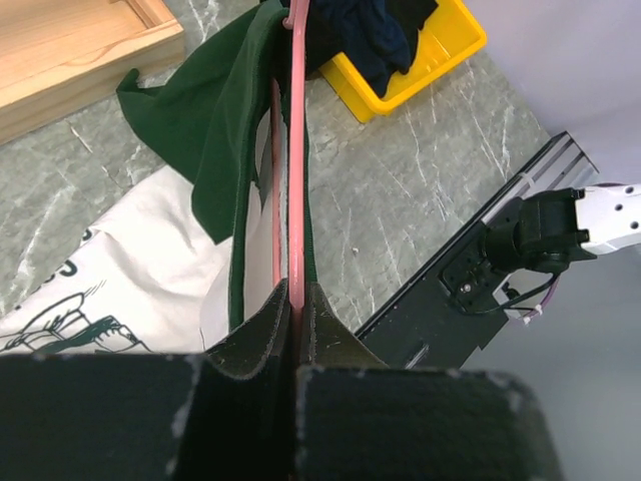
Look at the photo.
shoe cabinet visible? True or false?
false
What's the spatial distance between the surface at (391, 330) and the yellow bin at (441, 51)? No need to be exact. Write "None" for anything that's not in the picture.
44cm
